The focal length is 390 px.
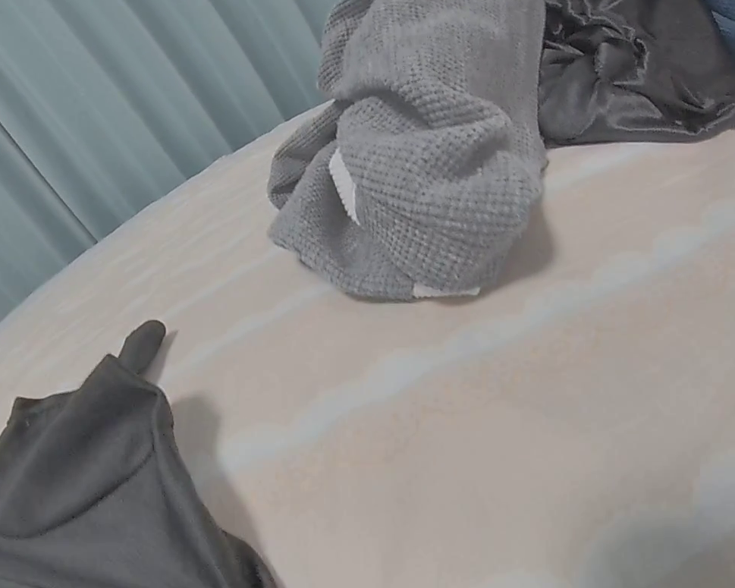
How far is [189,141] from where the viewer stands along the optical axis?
1.204m

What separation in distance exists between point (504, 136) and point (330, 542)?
0.139 m

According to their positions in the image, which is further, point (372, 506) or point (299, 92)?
point (299, 92)

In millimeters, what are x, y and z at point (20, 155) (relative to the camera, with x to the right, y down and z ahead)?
(-1142, -578, 1049)

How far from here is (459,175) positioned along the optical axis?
135 millimetres

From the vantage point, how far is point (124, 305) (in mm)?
319

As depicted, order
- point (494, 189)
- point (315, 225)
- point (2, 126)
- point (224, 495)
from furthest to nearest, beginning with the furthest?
point (2, 126) > point (315, 225) > point (494, 189) > point (224, 495)

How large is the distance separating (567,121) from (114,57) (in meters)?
1.340

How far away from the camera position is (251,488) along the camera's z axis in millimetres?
106

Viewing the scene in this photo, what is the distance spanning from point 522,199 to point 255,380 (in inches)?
4.54

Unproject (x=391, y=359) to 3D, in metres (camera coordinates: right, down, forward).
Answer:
(0.008, 0.022, 0.135)

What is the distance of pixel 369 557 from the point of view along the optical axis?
0.079 metres

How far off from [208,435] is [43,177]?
4.987 ft

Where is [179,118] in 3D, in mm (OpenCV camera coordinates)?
(-559, -592, 1163)

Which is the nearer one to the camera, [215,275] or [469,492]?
[469,492]

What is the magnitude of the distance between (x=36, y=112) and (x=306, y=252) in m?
1.460

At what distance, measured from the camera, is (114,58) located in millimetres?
1020

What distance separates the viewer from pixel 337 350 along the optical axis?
149 mm

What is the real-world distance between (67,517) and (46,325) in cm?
45.6

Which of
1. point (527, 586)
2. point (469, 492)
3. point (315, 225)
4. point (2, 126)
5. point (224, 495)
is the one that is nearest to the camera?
point (527, 586)

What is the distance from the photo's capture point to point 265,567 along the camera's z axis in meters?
0.090

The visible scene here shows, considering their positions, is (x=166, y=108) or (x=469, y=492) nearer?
(x=469, y=492)

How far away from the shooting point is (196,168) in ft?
4.093
